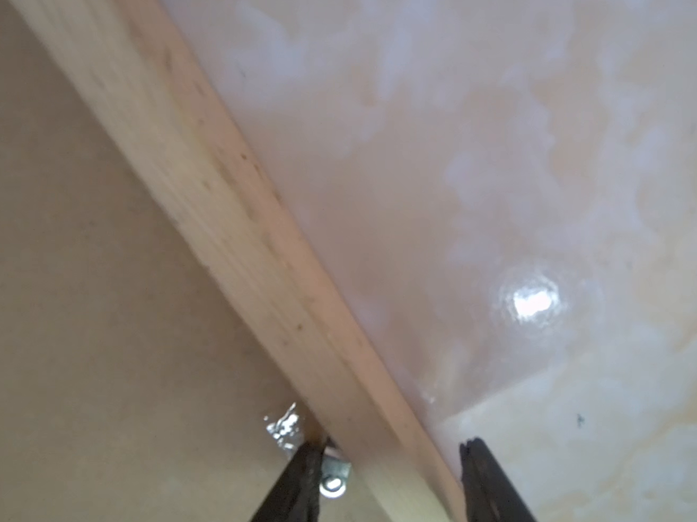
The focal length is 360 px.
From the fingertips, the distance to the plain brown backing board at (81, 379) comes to 9 centimeters.
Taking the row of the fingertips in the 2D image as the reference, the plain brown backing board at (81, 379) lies above it.
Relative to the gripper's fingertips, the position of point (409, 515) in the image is lower.
